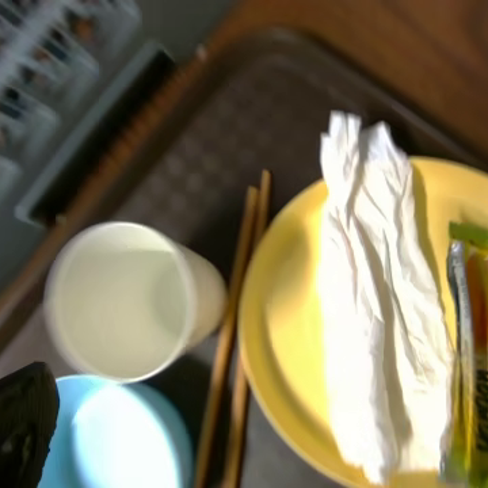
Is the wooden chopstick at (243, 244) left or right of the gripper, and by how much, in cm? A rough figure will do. 2 centimetres left
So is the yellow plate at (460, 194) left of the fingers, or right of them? right
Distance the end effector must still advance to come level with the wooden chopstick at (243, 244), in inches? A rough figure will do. 7 inches
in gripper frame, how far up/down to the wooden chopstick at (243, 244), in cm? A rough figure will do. 5 centimetres down
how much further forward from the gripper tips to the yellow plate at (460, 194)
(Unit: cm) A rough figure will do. 17 centimetres
